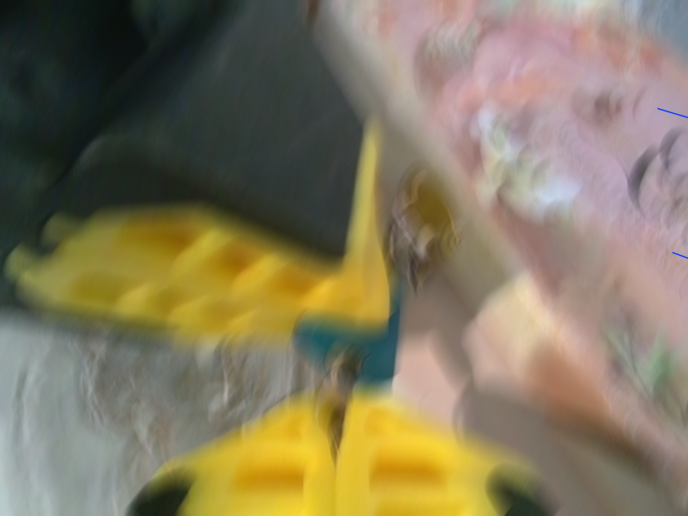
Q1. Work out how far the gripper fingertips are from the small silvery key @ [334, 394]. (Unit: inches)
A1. 0.4 inches

